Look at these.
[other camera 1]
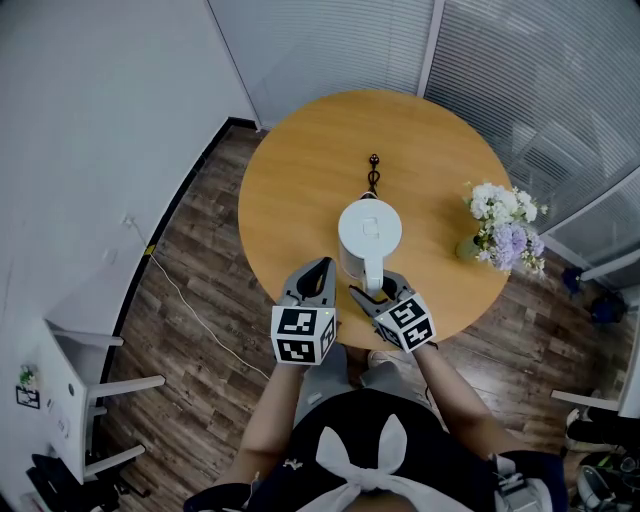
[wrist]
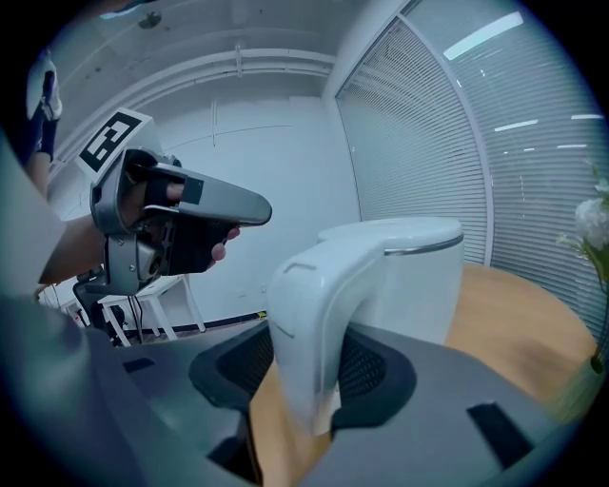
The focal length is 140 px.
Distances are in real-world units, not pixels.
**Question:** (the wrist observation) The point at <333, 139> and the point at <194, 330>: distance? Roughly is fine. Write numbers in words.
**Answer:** two hundred eighty-seven centimetres

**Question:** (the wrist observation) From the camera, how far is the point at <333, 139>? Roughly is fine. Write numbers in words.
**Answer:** one hundred forty-four centimetres

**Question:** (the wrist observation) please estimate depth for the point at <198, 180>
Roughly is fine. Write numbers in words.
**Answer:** eight centimetres

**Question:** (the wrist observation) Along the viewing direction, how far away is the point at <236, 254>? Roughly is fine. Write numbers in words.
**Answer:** one hundred thirty-seven centimetres

